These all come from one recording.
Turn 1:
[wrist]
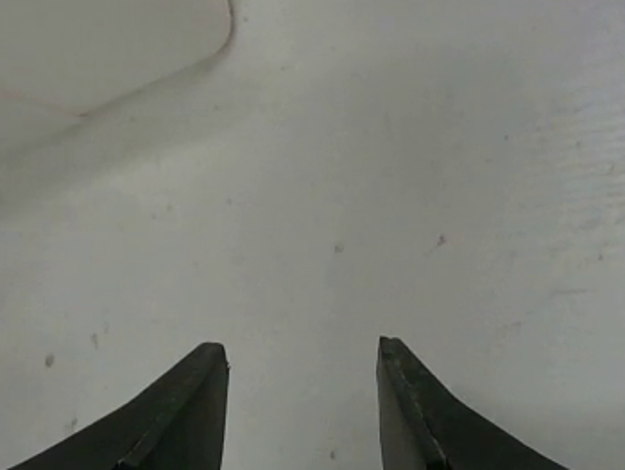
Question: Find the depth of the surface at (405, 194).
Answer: 0.212 m

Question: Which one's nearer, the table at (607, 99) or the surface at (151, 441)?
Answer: the surface at (151, 441)

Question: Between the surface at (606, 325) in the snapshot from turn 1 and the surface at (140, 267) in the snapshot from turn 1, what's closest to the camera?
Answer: the surface at (606, 325) in the snapshot from turn 1

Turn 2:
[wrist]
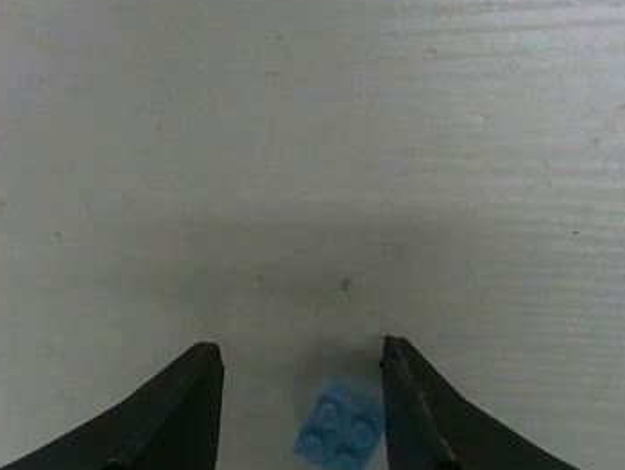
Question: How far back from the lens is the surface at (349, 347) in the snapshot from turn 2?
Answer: 0.153 m

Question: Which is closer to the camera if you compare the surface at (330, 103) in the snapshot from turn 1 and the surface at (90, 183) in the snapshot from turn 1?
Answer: the surface at (330, 103) in the snapshot from turn 1

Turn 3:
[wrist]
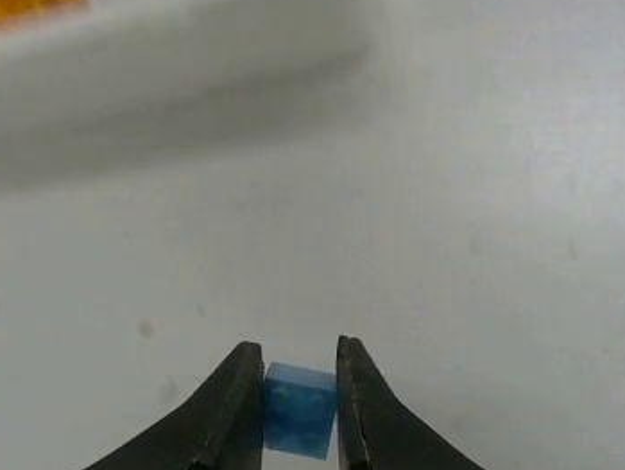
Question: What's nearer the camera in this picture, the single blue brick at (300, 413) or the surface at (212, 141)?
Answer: the single blue brick at (300, 413)

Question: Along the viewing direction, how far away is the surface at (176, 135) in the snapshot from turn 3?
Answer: 0.279 m

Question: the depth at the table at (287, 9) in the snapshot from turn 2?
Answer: 0.147 m

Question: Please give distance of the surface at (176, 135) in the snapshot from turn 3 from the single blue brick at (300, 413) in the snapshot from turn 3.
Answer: 0.164 m

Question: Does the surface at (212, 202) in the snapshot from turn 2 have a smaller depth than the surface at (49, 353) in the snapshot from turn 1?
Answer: yes

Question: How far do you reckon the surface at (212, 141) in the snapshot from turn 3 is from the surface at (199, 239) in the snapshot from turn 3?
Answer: 0.038 m

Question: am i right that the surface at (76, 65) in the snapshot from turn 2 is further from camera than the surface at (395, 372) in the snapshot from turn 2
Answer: yes

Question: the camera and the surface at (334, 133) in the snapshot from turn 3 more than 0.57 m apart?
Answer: no

